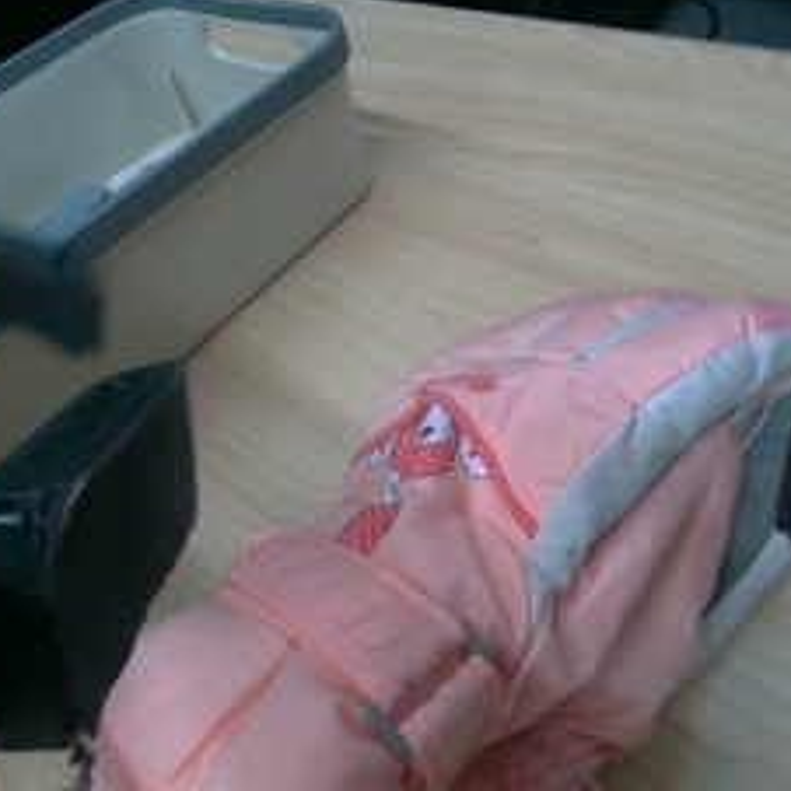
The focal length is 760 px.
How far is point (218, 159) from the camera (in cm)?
31.4
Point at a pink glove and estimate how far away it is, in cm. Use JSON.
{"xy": [442, 642], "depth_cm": 14.0}
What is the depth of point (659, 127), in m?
0.392
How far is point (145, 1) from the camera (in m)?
0.447
